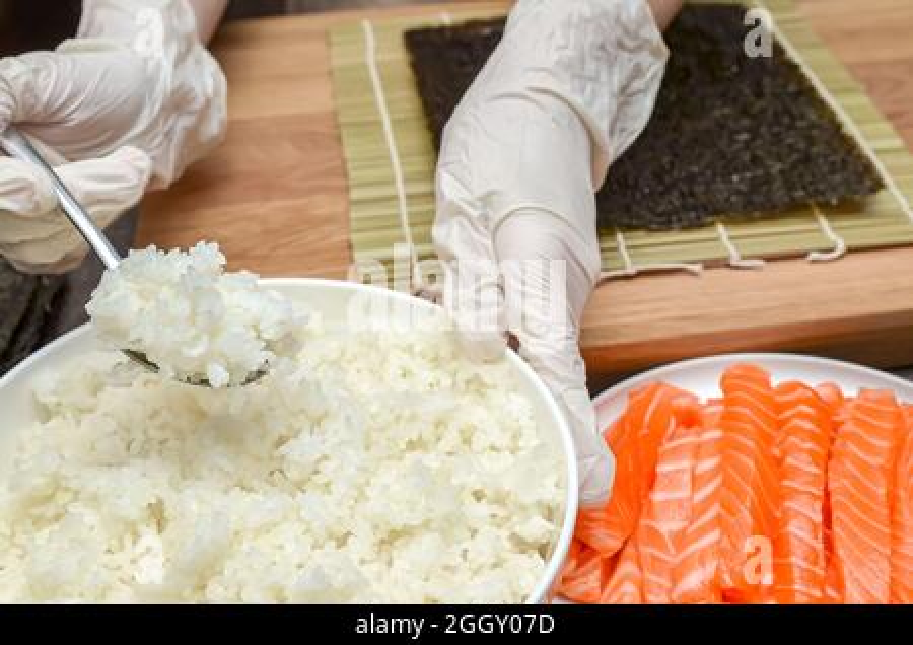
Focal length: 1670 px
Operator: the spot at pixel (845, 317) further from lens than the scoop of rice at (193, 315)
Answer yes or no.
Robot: yes
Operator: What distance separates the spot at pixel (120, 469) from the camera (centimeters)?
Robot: Roughly 59 centimeters.
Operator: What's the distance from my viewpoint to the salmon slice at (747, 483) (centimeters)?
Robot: The salmon slice at (747, 483) sits about 64 centimeters away.
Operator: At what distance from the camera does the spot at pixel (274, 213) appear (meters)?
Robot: 0.79 meters, roughly.
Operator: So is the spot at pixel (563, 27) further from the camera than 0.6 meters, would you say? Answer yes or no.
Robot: yes
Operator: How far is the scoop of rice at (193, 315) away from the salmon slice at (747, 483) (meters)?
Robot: Around 0.22 meters.
